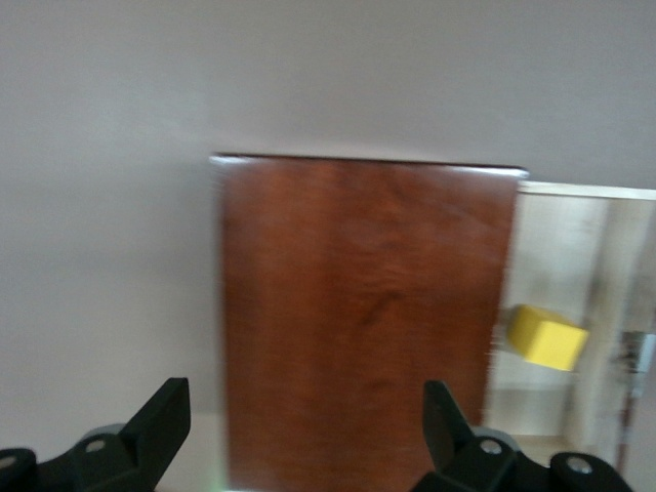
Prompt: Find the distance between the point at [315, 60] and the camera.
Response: 51.3 cm

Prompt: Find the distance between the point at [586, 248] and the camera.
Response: 55.7 cm

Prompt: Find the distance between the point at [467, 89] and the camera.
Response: 51.6 cm

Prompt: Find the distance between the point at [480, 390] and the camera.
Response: 37.7 cm

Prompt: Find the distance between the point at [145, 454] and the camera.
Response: 11.6 cm

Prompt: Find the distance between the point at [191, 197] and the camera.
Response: 55.7 cm

